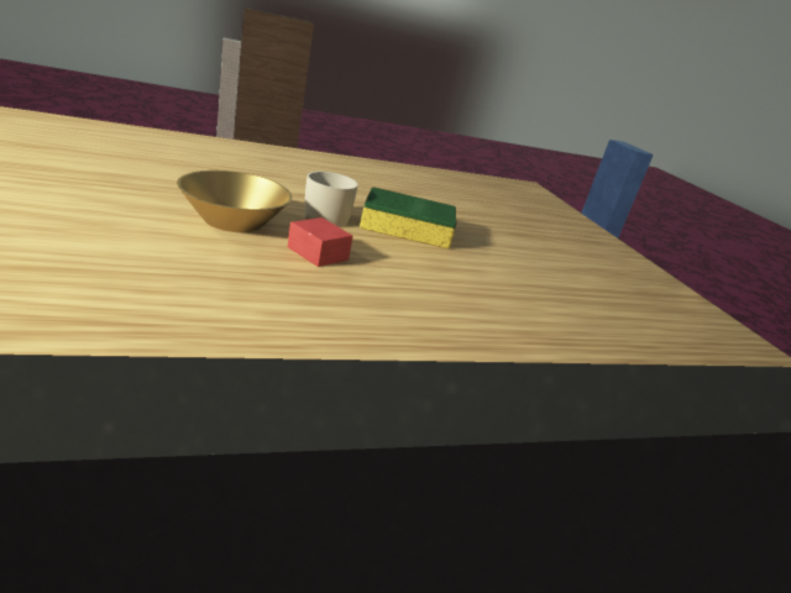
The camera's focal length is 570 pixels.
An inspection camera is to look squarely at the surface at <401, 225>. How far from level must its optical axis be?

1°.

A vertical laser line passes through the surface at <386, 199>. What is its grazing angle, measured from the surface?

90°.

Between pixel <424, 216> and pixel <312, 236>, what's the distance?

5.9 in.

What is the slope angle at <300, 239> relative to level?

90°.

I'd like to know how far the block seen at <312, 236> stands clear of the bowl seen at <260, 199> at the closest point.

0.8 in.

